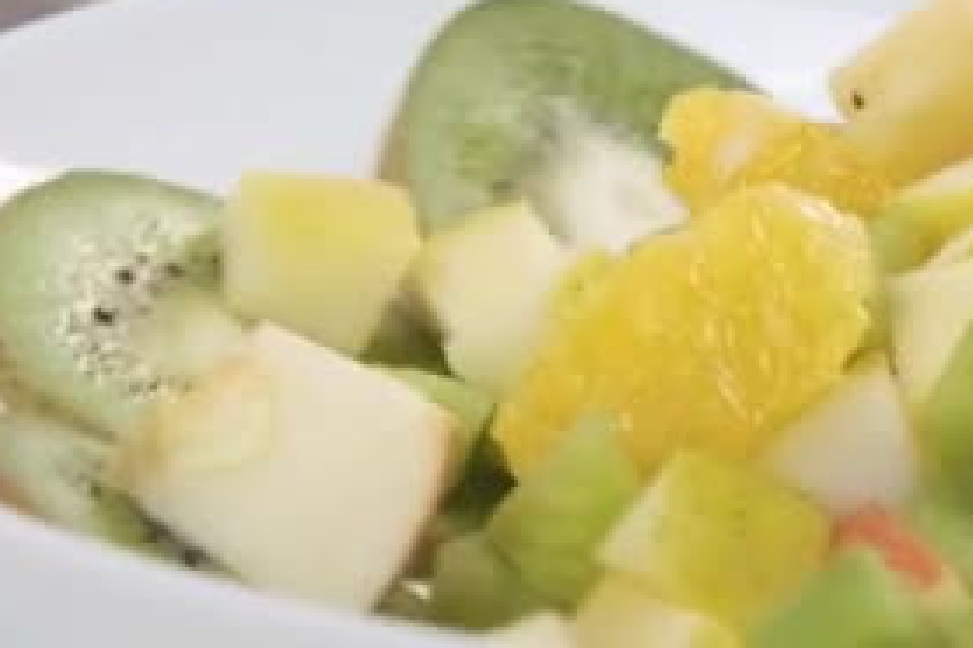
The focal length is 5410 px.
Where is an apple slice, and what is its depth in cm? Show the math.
Pixel: (295, 467)
Endpoints: (124, 446), (439, 492)
Span in pixels = √((439 - 124)² + (492 - 446)²) = 318 px
True span ≈ 2.6 cm
Distance from the camera = focal length · true span / span in pixels = 5410 · 2.6 / 318 = 44.2 cm
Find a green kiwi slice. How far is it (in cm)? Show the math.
Pixel: (530, 103)
Endpoints: (383, 159), (684, 47)
Span in pixels = √((684 - 383)² + (159 - 47)²) = 321 px
True span ≈ 3.2 cm
Distance from the camera = focal length · true span / span in pixels = 5410 · 3.2 / 321 = 53.9 cm
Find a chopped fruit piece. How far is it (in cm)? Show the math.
Pixel: (705, 331)
Endpoints: (498, 439), (866, 246)
Span in pixels = √((866 - 498)² + (439 - 246)²) = 416 px
True span ≈ 3.4 cm
Distance from the camera = focal length · true span / span in pixels = 5410 · 3.4 / 416 = 44.2 cm
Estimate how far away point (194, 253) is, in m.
0.51
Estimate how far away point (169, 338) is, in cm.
49.3
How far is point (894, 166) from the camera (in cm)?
49.7
